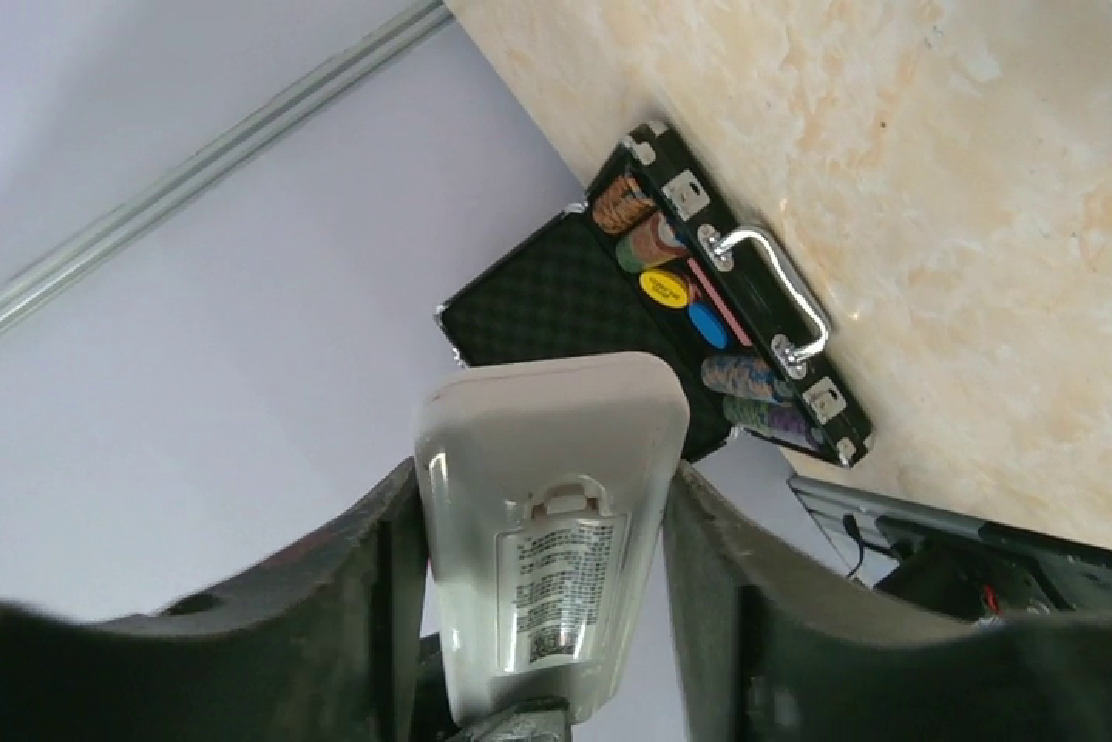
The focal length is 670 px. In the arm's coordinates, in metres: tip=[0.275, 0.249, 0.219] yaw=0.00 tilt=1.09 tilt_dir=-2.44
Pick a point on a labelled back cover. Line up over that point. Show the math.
Labelled back cover: at (562, 595)
Where the gripper would land: right of the image
Error right in the image ≈ 0.022 m, after correcting for the viewing angle (in raw pixels, the point is left of the landing spot)
Error up in the image ≈ 0.012 m
Image right, in the arm's axes = (cos(yaw), sin(yaw)) = (cos(0.00), sin(0.00)) = (1.000, 0.000)
Image up, in the arm's axes = (-sin(yaw), cos(yaw)) = (0.000, 1.000)
Move = error right · image right + error up · image up = 0.022 · (1.000, 0.000) + 0.012 · (0.000, 1.000) = (0.022, 0.012) m
New position = tip + move = (0.275, 0.249) + (0.022, 0.012) = (0.297, 0.261) m
Distance to move = √(0.022² + 0.012²) = 0.025 m
Lined up before moving (within 0.02 m)? 0.025 ≥ 0.02, so no
